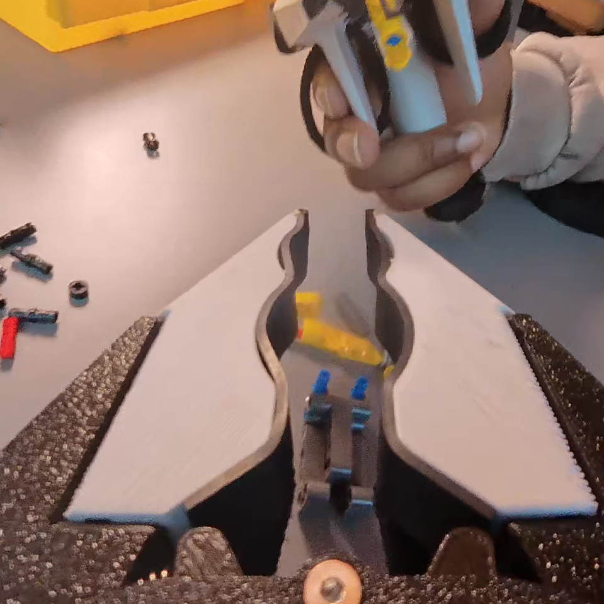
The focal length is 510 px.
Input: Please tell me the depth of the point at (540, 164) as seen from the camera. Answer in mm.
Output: approximately 315 mm
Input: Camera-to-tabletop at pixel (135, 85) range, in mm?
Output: approximately 315 mm
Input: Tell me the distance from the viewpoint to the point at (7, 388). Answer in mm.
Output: approximately 189 mm
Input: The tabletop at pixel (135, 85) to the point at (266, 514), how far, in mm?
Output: approximately 304 mm
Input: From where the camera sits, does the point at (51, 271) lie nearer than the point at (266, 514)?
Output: no
